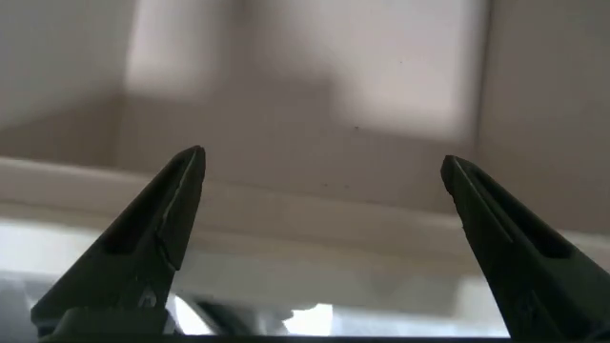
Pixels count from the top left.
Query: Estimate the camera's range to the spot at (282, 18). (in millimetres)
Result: 282mm, roughly.
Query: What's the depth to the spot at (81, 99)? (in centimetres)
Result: It's 22.4cm away.
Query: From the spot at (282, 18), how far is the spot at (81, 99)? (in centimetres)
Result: Looks like 17.6cm.
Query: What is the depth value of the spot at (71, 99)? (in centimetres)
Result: 21.6cm.
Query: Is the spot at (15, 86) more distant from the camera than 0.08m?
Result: yes
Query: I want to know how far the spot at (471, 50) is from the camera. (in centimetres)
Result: About 29.3cm.
